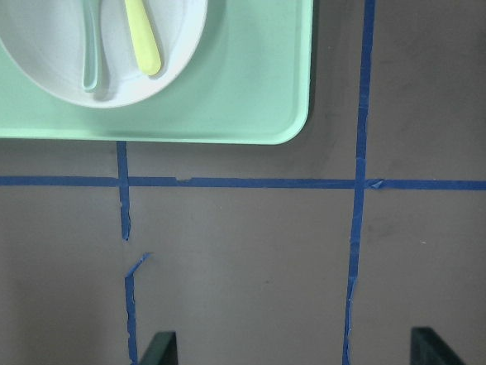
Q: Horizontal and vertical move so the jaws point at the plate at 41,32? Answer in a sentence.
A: The offset is 222 mm to the left and 193 mm up.
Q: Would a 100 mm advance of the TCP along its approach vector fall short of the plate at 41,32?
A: yes
